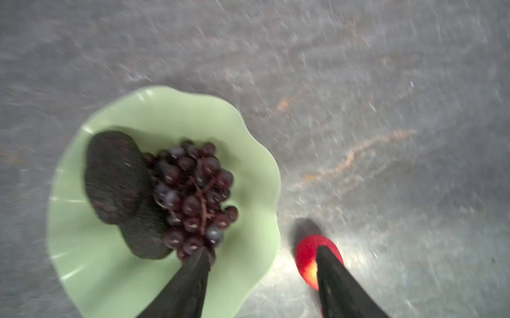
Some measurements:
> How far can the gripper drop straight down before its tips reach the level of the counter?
143 millimetres
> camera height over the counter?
241 millimetres
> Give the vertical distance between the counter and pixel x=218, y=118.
53 millimetres
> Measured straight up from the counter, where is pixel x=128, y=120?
55 millimetres
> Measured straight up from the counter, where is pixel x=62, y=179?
62 millimetres
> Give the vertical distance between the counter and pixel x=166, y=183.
57 millimetres
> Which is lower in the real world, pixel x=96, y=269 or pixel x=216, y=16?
Pixel x=216, y=16
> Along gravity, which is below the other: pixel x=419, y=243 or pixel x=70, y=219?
Pixel x=419, y=243
